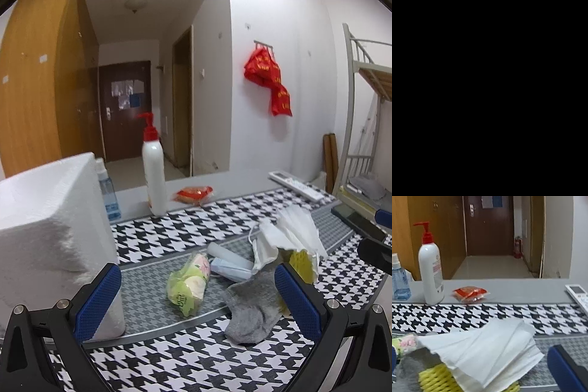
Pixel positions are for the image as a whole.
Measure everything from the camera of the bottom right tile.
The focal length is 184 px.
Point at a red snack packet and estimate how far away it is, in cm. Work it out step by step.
Position in the image: (471, 293)
Opposite edges: (455, 298), (487, 290)
Span in pixels = sqrt((487 - 455)^2 + (298 - 290)^2) = 33 px
Physical span ≈ 8.3 cm
Distance from the camera = focal length * physical span / span in pixels = 184 * 8.3 / 33 = 46.3 cm
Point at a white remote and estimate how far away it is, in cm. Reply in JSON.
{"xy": [587, 303], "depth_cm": 35.7}
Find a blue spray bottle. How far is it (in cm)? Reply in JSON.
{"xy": [399, 278], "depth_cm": 46.4}
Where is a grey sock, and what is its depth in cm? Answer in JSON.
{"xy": [408, 385], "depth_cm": 19.8}
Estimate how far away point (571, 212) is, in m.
1.10
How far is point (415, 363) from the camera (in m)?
0.20
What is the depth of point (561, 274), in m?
1.44
